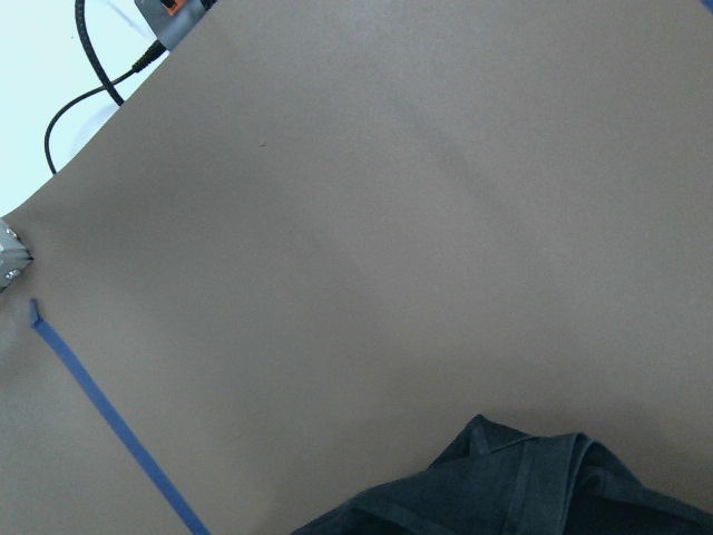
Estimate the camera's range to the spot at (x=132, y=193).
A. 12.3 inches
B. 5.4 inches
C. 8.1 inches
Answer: A
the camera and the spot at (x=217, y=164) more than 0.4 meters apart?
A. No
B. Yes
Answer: A
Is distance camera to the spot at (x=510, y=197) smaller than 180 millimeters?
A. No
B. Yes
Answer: A
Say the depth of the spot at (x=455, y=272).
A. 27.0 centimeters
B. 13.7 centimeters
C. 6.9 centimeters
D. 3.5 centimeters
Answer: A
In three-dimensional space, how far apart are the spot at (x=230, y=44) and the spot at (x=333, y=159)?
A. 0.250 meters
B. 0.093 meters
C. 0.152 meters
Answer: B
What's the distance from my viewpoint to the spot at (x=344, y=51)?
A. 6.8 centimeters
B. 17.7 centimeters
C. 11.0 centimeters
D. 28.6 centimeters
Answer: D
